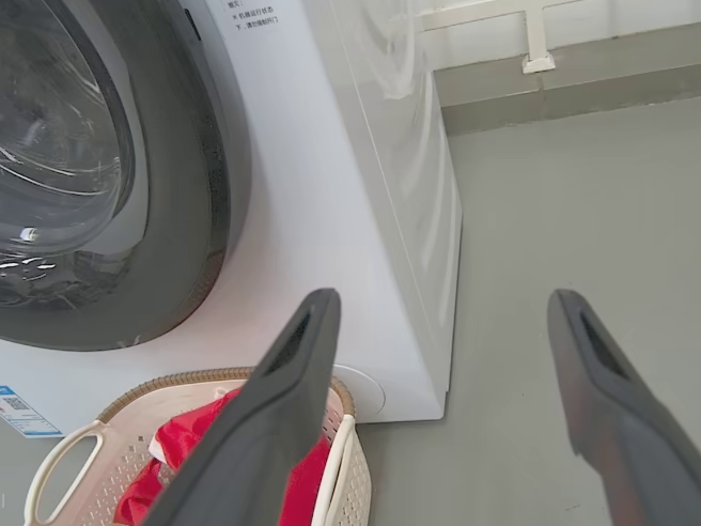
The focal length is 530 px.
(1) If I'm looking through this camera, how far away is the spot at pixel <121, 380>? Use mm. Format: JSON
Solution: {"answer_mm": 680}
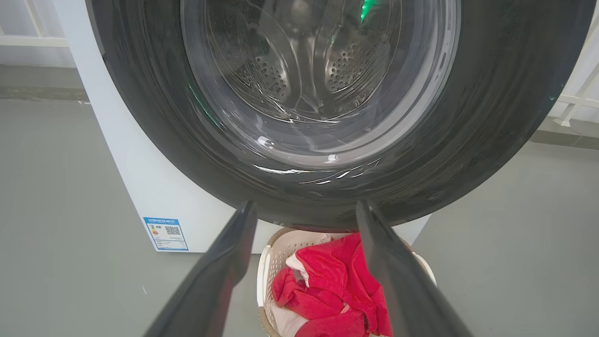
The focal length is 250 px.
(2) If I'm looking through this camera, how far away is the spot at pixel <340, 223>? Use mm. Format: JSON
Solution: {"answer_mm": 415}
